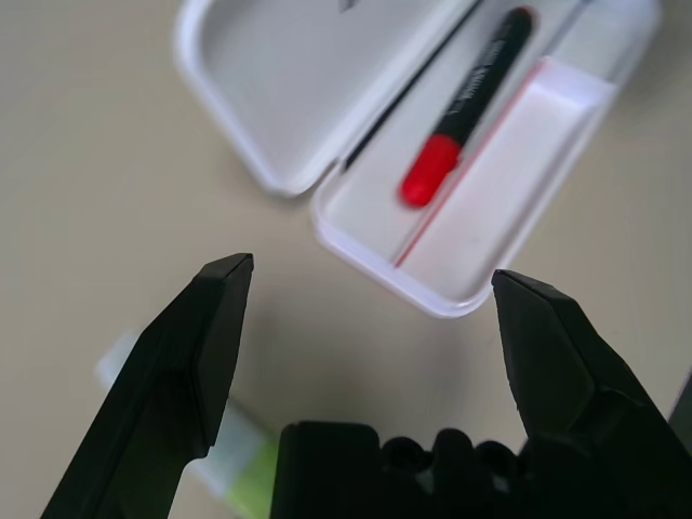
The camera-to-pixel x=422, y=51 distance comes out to 8.4in.
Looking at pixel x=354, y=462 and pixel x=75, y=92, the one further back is pixel x=75, y=92.
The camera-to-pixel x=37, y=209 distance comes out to 8.6in.
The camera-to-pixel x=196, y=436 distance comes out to 3.4in.
